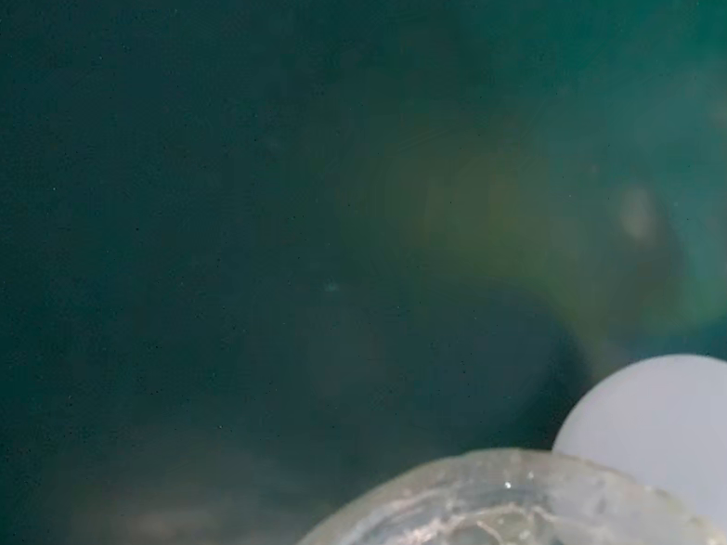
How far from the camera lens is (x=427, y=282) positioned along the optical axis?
0.261ft

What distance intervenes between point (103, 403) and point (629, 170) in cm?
7.7

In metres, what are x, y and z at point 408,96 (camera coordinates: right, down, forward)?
(0.006, -0.017, 0.072)

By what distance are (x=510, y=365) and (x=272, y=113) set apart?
4.8 centimetres

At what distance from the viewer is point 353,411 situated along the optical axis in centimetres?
7.9

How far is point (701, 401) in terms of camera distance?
0.085 m

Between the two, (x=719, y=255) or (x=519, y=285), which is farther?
(x=719, y=255)

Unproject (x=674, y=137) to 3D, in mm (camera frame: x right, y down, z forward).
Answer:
(52, -21, 99)

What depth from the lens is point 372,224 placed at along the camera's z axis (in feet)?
0.241

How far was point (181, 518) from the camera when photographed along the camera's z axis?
70 millimetres

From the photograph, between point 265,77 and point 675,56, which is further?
point 675,56

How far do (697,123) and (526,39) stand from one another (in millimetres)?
43

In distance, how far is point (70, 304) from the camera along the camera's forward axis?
60mm

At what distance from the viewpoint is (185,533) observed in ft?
0.232

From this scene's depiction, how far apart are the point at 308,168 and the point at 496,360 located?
0.129ft

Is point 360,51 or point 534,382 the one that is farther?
point 534,382

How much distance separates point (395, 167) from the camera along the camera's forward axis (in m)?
0.073

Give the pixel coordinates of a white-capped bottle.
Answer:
(689, 447)
